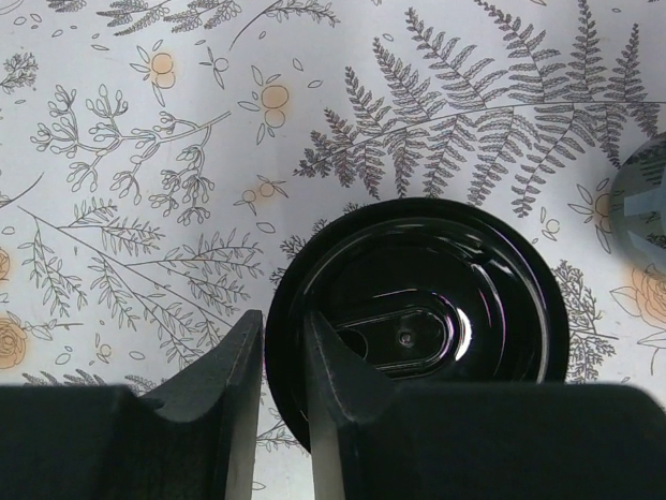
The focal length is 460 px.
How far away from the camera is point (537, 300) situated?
0.142 metres

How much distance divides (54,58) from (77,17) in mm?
23

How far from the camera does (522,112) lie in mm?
212

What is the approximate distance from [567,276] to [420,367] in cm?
9.6

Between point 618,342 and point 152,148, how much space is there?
230 millimetres

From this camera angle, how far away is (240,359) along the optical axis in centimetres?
9.8

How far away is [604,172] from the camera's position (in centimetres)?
21.1

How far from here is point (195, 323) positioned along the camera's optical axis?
217 mm

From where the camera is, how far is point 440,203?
140 mm

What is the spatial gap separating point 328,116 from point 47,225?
0.149m

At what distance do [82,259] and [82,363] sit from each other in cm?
5.2

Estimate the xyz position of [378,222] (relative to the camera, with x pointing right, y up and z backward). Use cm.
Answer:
(1.3, 0.8, -13.9)

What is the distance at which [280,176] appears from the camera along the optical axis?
215 millimetres

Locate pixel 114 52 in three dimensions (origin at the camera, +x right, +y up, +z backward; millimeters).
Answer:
(-107, 97, -217)

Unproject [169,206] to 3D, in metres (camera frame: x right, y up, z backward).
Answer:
(-0.079, 0.021, -0.216)

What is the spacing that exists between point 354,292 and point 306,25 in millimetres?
135

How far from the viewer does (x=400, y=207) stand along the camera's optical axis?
13.8 cm

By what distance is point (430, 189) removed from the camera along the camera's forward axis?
0.213 m
